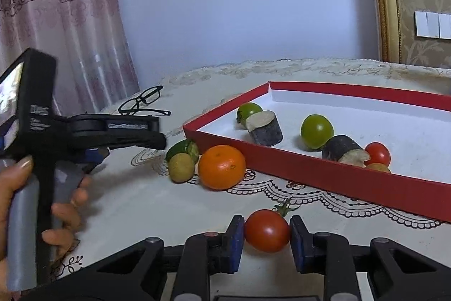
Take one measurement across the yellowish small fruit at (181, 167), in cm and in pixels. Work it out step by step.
True size ≈ 3.0 cm
Edge pixels: (179, 152), (183, 182)
Size in the image = √((183 - 179)² + (182 - 152)²) = 30 px
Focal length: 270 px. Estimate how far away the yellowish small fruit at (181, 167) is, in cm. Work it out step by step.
Depth = focal length · true size / size in the image = 270 · 3.0 / 30 = 27.0 cm
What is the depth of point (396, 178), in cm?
17.0
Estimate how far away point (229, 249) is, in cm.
9.6
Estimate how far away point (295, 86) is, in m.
0.409
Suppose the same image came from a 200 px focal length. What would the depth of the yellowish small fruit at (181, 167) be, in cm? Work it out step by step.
Depth = focal length · true size / size in the image = 200 · 3.0 / 30 = 20.0 cm
